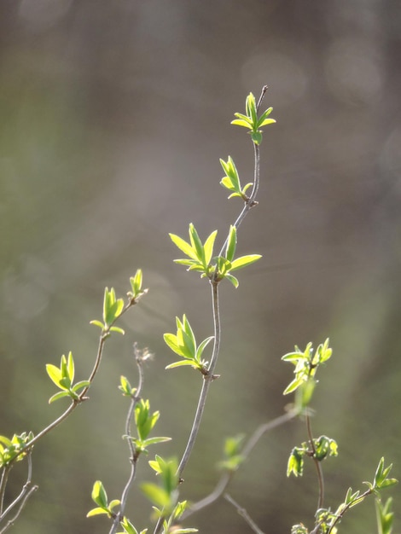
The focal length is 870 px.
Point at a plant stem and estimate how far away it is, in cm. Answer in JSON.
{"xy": [205, 382], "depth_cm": 40.1}
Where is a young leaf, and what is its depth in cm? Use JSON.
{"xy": [231, 245], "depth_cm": 40.9}
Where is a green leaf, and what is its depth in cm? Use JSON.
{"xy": [196, 244], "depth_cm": 41.7}
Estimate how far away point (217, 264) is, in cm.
40.9
